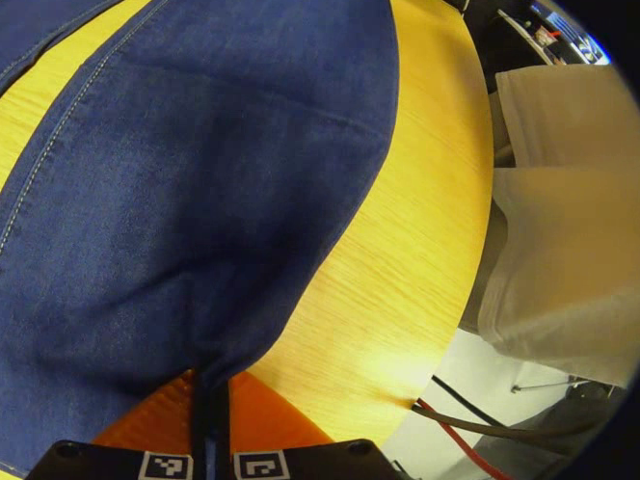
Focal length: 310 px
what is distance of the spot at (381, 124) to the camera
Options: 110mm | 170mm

170mm

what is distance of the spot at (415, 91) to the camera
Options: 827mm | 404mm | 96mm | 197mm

197mm

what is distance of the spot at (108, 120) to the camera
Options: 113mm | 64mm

113mm

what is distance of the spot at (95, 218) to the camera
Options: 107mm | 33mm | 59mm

107mm

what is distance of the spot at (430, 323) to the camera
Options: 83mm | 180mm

180mm

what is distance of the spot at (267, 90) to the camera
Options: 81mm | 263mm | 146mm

146mm

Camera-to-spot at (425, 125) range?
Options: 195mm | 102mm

195mm

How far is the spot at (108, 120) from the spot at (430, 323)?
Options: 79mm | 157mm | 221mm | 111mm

221mm

